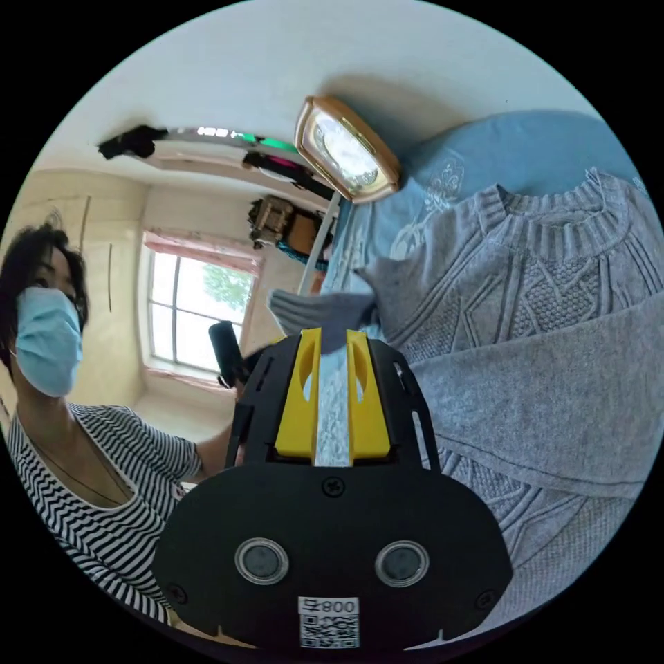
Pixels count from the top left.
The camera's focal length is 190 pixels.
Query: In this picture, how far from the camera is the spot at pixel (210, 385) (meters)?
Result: 3.90
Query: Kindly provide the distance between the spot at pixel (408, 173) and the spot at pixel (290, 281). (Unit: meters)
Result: 3.12
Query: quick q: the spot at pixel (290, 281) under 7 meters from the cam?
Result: Yes
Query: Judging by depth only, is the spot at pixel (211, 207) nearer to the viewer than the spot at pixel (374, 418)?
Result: No
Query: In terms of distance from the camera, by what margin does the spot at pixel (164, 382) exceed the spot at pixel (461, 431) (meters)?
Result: 3.35
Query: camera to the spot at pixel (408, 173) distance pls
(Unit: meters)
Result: 0.45
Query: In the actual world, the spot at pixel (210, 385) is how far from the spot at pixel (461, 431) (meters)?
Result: 4.90
